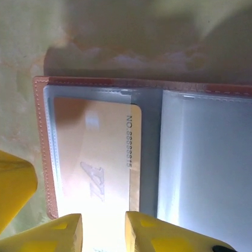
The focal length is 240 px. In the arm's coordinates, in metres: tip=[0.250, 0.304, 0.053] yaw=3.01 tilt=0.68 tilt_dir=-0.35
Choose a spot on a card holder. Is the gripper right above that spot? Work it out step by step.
Card holder: at (218, 162)
Where the gripper would land: (137, 194)
Error right in the image ≈ 0.033 m
Error up in the image ≈ 0.026 m
Image right, in the arm's axes = (cos(yaw), sin(yaw)) = (cos(3.01), sin(3.01)) = (-0.991, 0.131)
Image up, in the arm's axes = (-sin(yaw), cos(yaw)) = (-0.131, -0.991)
Move = error right * image right + error up * image up = 0.033 * (-0.991, 0.131) + 0.026 * (-0.131, -0.991) = (-0.036, -0.021) m
New position = tip + move = (0.250, 0.304) + (-0.036, -0.021) = (0.214, 0.283) m
Length of the move = sqrt((-0.036)^2 + (-0.021)^2) = 0.042 m
Lined up (within 0.02 m)? 0.042 >= 0.02, so no
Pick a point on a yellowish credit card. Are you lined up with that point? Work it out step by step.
Yellowish credit card: at (98, 149)
Where the gripper would land: (137, 194)
Error right in the image ≈ -0.023 m
Error up in the image ≈ 0.018 m
Image right, in the arm's axes = (cos(yaw), sin(yaw)) = (cos(3.01), sin(3.01)) = (-0.991, 0.131)
Image up, in the arm's axes = (-sin(yaw), cos(yaw)) = (-0.131, -0.991)
Move = error right * image right + error up * image up = -0.023 * (-0.991, 0.131) + 0.018 * (-0.131, -0.991) = (0.020, -0.021) m
New position = tip + move = (0.250, 0.304) + (0.020, -0.021) = (0.270, 0.283) m
Length of the move = sqrt(0.020^2 + (-0.021)^2) = 0.029 m
Lined up (within 0.02 m)? 0.029 >= 0.02, so no
